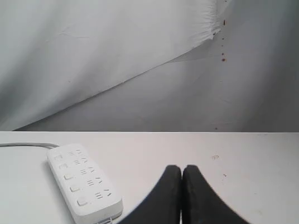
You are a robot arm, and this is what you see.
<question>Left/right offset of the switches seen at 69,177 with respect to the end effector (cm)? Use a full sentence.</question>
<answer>For the fingers to line up with the switches seen at 69,177, the hand should shift 18.6 cm left.</answer>
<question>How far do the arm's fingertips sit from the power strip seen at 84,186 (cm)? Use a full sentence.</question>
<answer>The Euclidean distance from the gripper fingertips to the power strip seen at 84,186 is 37.3 cm.</answer>
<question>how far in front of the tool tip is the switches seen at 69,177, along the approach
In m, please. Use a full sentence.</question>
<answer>The along-axis distance from the fingertips to the switches seen at 69,177 works out to 0.317 m.</answer>
